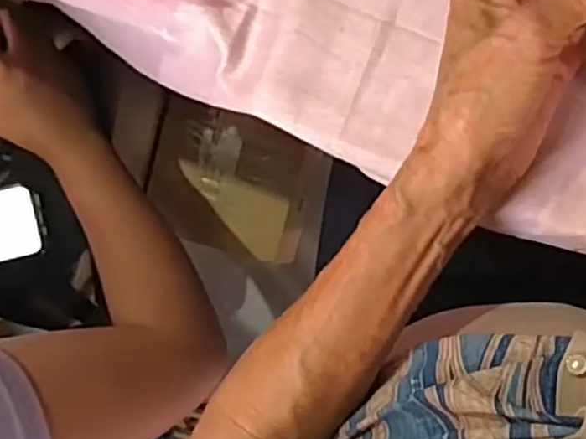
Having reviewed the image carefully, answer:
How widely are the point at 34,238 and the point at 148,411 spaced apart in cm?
28.9

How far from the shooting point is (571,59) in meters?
0.305

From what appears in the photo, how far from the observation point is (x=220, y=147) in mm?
783

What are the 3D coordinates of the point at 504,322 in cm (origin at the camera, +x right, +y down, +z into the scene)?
(12.5, 6.0, 37.1)

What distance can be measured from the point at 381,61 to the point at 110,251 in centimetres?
35.4

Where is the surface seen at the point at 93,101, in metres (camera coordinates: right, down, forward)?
(-0.181, -0.108, 0.713)

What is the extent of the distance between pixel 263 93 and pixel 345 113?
4.5 cm

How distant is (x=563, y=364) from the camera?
12.15 inches

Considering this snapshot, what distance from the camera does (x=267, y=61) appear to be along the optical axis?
0.366 m

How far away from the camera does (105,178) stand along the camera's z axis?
65.2 centimetres

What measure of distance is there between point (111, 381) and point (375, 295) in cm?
25.9

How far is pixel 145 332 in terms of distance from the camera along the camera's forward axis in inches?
22.17

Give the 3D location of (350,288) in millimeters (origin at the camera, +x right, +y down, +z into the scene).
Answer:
(30, 34, 325)

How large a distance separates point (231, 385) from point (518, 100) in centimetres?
20.8

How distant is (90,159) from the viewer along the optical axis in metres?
0.653

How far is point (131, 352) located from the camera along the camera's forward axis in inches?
21.13

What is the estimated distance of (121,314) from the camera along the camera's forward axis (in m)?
0.586
